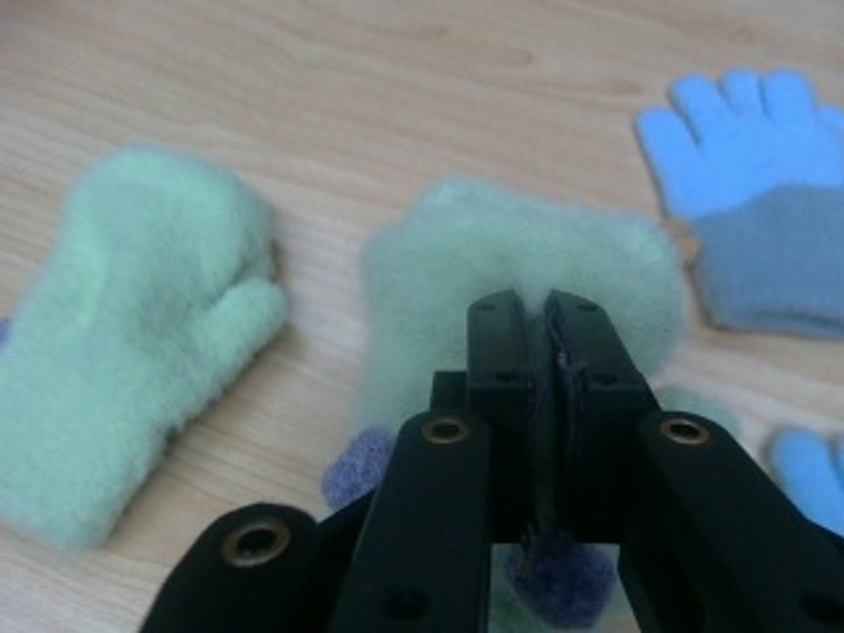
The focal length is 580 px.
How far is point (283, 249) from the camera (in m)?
0.199
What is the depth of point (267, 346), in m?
0.181
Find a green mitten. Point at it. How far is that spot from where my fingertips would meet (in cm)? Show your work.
Where the fingertips would meet: at (519, 349), depth ~ 11.2 cm
Green mitten: at (151, 312), depth ~ 15.9 cm
Ahead = object depth - fingertip depth = 15.9 - 11.2 = 4.7 cm
Right of the fingertips ~ -9.8 cm
Down from the fingertips ~ -0.7 cm
Straight-line distance = sqrt(ahead**2 + right**2 + down**2) = sqrt(4.7**2 + (-9.8)**2 + (-0.7)**2) = 10.9 cm
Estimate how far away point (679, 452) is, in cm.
6.6
